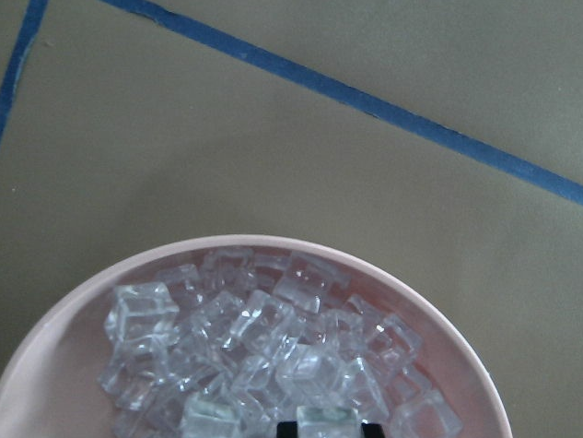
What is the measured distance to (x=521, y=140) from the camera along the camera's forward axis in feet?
0.78

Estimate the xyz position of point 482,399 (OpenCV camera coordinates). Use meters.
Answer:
(0.072, 0.068, 0.160)

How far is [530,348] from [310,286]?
0.512 feet

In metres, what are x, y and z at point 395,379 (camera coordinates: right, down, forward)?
(0.049, 0.075, 0.200)

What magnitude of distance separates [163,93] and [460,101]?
165mm

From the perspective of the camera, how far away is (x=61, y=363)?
0.602ft

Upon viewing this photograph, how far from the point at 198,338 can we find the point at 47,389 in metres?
0.07

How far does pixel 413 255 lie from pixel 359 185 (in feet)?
0.17

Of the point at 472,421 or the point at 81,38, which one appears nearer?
the point at 472,421

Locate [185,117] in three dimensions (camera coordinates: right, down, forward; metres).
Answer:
(-0.059, -0.057, 0.239)

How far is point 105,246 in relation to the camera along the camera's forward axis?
248 millimetres

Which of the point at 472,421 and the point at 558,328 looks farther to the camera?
the point at 558,328

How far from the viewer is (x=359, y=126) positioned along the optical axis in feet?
0.78

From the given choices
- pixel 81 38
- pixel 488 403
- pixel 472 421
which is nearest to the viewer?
pixel 488 403

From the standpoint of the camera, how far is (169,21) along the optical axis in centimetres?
23.3

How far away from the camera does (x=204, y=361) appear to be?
19.1 centimetres

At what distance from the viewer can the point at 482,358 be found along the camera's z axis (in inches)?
9.98

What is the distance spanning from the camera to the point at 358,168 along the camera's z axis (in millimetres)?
241

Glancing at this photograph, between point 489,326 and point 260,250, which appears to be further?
point 489,326

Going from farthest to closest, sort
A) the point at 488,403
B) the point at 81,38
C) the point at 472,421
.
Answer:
the point at 81,38
the point at 472,421
the point at 488,403

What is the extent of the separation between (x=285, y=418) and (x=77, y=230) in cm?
15.8

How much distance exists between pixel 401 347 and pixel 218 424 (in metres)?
0.09

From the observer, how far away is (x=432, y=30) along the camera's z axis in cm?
23.1
